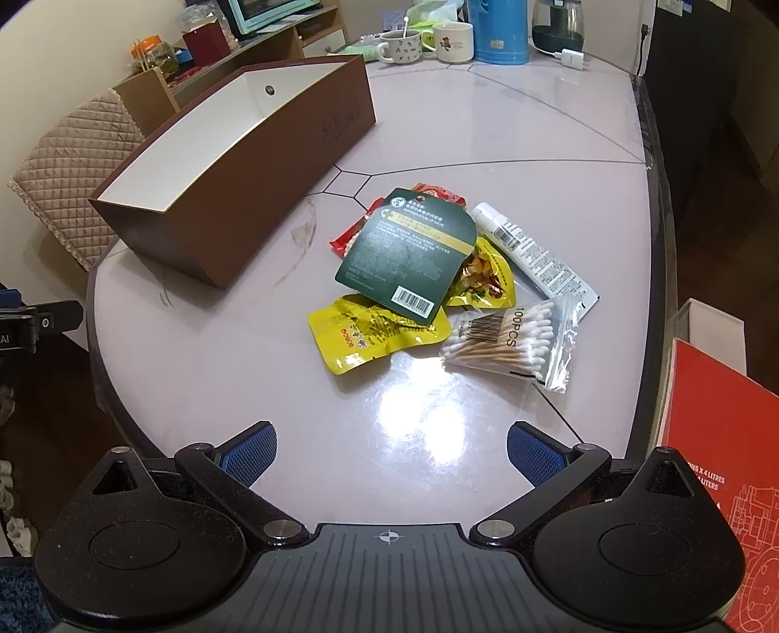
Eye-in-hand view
How wide is the green packet located at (404, 260) where the fingers would close on it? Round it. Answer: Something like 0.09 metres.
Based on this photo, what's the distance between the green packet located at (404, 260) and the yellow packet located at (485, 280)? Round it. Answer: Straight line: 0.07 metres.
